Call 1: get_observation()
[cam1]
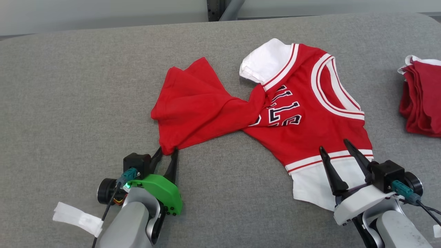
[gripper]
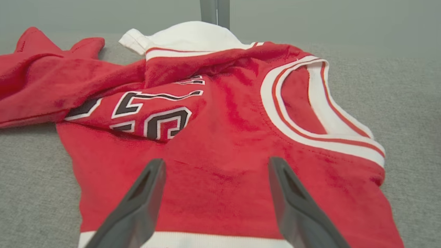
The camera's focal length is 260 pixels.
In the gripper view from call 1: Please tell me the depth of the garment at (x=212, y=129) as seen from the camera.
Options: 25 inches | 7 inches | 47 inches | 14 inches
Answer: 7 inches
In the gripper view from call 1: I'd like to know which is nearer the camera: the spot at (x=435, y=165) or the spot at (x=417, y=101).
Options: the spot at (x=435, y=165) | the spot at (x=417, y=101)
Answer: the spot at (x=435, y=165)
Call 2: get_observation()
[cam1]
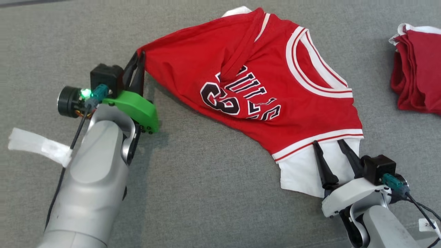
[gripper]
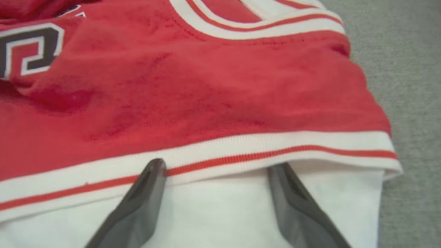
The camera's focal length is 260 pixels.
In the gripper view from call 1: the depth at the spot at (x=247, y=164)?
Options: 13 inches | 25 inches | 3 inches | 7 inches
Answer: 7 inches
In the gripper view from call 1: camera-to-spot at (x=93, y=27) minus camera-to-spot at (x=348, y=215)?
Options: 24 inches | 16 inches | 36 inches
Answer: 24 inches
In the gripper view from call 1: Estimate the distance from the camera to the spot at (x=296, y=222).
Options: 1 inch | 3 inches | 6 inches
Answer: 3 inches
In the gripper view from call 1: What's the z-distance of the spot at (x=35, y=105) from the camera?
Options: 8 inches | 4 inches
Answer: 8 inches
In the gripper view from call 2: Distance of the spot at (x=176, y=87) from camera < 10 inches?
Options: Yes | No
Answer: Yes
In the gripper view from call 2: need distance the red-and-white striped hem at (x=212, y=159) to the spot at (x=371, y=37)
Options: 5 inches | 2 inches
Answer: 5 inches
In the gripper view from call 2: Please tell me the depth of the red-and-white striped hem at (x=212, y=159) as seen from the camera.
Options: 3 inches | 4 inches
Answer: 4 inches
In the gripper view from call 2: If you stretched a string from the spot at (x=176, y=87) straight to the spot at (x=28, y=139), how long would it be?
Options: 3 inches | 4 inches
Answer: 3 inches
